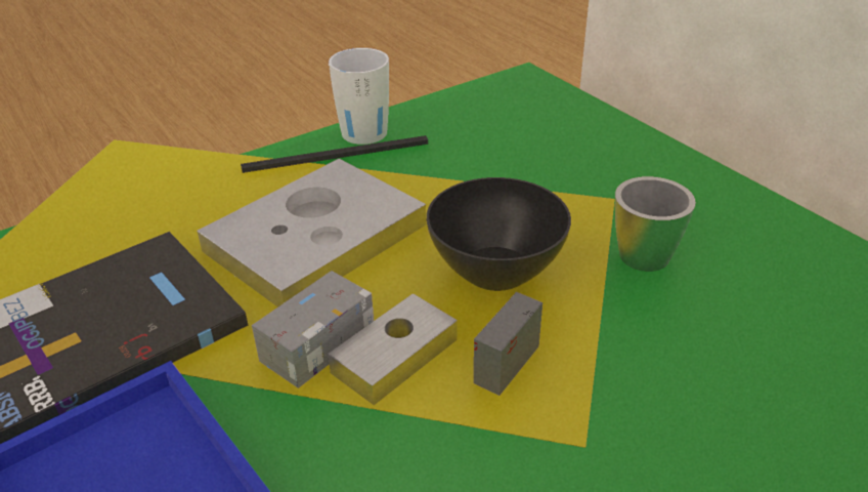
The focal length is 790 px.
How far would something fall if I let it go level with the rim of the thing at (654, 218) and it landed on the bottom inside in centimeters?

6 cm

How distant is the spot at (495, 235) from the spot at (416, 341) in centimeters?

16 cm

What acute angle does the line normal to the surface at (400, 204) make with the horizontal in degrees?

90 degrees

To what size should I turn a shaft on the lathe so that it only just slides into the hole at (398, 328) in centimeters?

2 cm

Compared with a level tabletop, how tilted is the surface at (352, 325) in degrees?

90 degrees

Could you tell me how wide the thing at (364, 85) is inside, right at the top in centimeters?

6 cm

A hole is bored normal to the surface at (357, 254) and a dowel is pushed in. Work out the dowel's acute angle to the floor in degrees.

0 degrees

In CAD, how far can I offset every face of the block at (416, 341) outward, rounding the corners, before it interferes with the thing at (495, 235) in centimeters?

4 cm

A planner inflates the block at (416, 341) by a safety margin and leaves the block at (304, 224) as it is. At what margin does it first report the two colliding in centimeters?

8 cm

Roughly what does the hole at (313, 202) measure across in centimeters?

5 cm

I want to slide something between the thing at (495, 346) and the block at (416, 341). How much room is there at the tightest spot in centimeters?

3 cm

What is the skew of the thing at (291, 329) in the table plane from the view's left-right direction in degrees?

50 degrees

